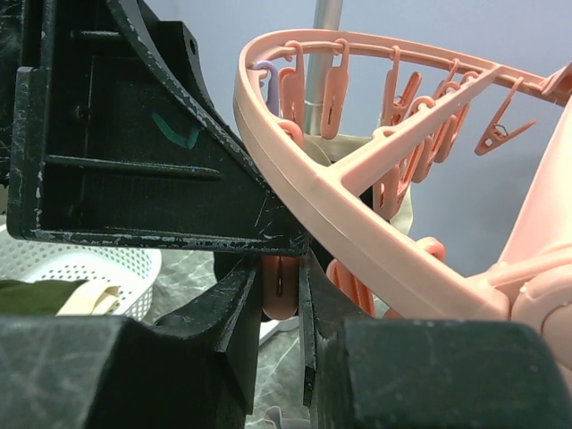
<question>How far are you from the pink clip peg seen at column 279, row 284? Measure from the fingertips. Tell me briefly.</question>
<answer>Around 4.7 centimeters, I'd say.</answer>
